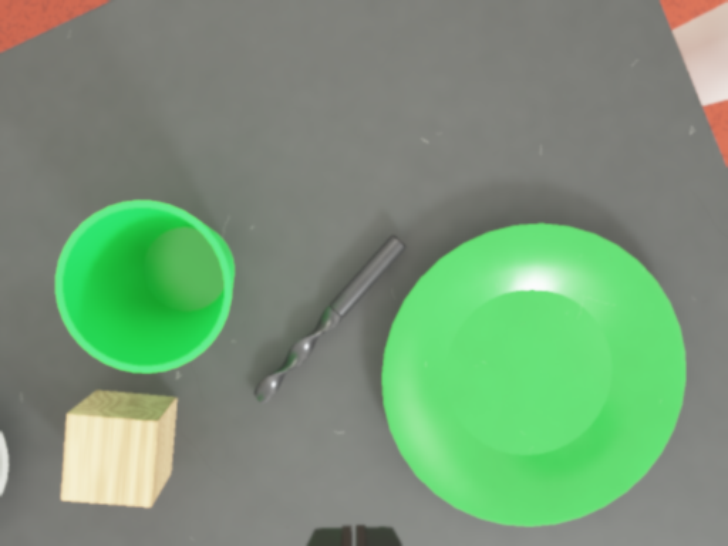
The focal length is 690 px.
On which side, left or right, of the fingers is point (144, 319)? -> left
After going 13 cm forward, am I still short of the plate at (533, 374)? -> yes
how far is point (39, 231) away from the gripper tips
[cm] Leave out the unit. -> 35.0
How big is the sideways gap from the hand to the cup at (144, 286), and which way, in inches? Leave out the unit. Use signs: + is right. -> -4.9
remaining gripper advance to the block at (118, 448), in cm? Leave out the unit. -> 24.3
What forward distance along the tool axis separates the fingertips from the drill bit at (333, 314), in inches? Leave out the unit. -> 11.3
